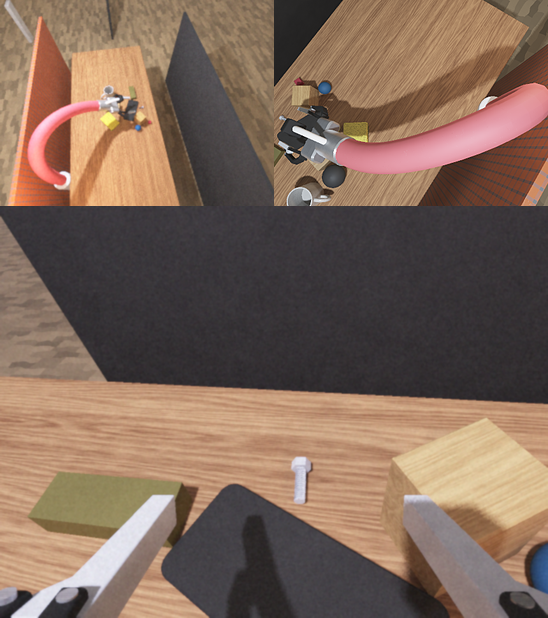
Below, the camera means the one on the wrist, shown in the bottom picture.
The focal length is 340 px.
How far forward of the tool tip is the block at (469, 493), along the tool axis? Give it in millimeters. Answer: 18mm or so.
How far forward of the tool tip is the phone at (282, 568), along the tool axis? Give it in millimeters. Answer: 55mm or so.
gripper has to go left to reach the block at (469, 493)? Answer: no
